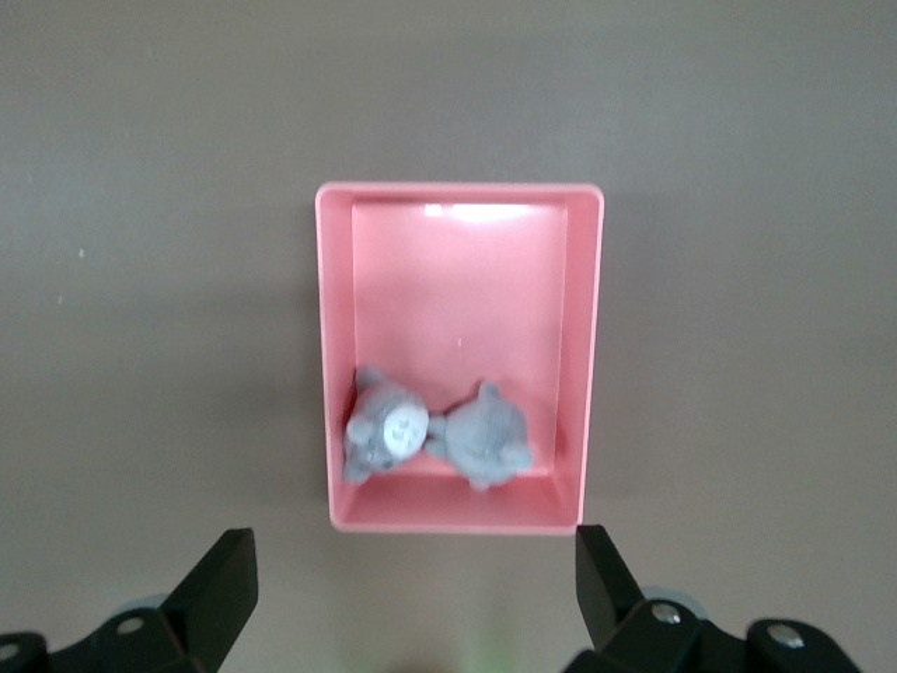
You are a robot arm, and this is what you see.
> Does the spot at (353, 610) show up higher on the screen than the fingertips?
No.
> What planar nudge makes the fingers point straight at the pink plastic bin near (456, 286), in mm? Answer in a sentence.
Before approaching the pink plastic bin near (456, 286), the arm must first move 19 mm to the right and 67 mm up.
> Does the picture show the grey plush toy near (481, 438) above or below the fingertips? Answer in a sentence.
In the picture, the grey plush toy near (481, 438) is above the fingertips.
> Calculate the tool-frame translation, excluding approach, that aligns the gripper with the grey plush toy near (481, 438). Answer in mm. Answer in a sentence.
The alignment correction needed for the grey plush toy near (481, 438) in the gripper's frame is 43 mm to the right and 81 mm down.
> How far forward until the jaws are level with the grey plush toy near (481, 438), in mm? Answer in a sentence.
In the pointing direction, the distance still to close between the jaws and the grey plush toy near (481, 438) is 366 mm.
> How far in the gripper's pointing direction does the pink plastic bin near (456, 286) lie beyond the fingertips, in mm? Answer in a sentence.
Only counting the approach direction, the pink plastic bin near (456, 286) is forward of the fingertip plane by 412 mm.
